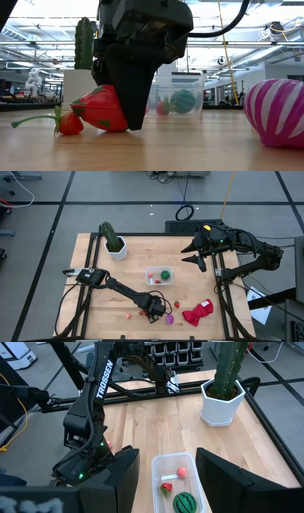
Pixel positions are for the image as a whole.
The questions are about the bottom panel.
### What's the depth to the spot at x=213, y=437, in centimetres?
approximately 56.9 cm

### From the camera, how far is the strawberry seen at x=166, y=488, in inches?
approximately 17.5 in

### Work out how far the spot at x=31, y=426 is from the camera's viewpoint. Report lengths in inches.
approximately 80.3 in

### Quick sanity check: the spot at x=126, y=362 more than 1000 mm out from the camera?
yes

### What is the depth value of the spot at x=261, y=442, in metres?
approximately 0.528 m

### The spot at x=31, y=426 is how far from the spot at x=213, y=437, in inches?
approximately 92.9 in

